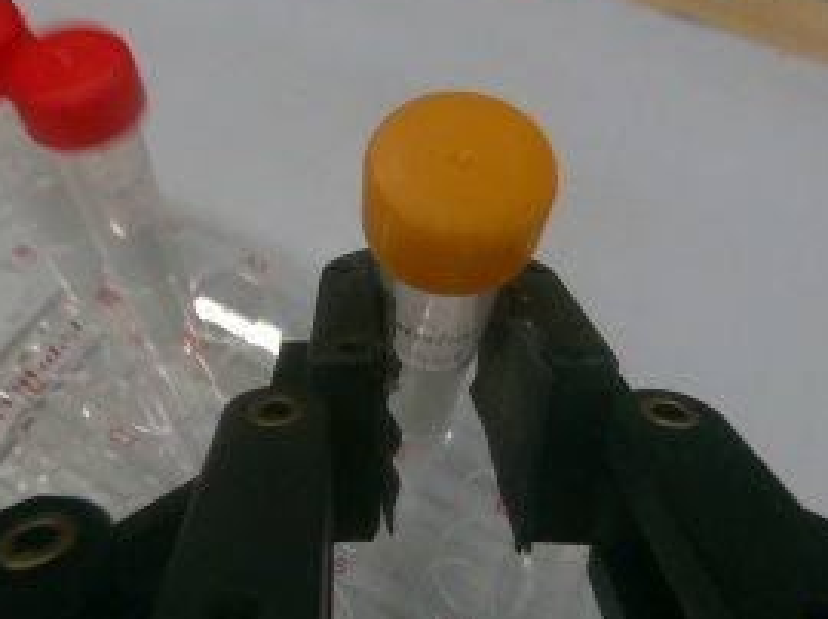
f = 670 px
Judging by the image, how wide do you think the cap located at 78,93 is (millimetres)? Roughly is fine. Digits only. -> 20
